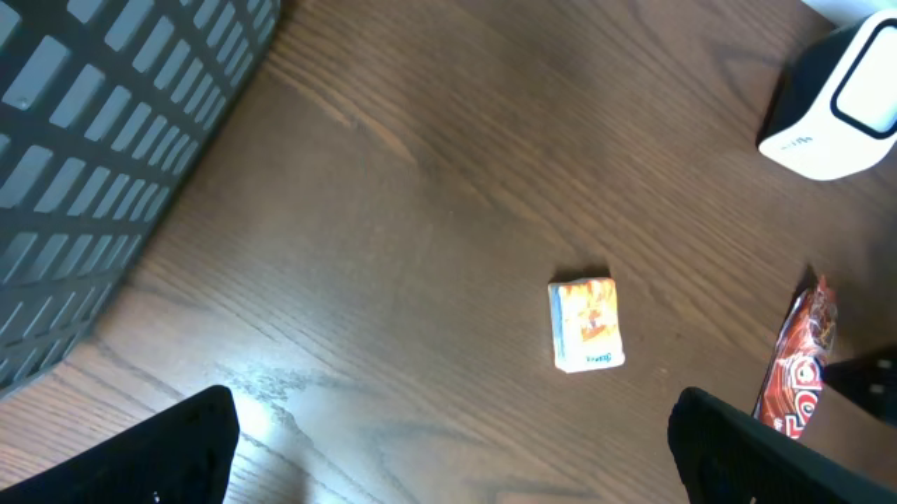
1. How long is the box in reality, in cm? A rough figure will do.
8 cm
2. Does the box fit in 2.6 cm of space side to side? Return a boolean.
false
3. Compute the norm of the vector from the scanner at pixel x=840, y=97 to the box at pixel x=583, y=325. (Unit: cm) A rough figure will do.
29 cm
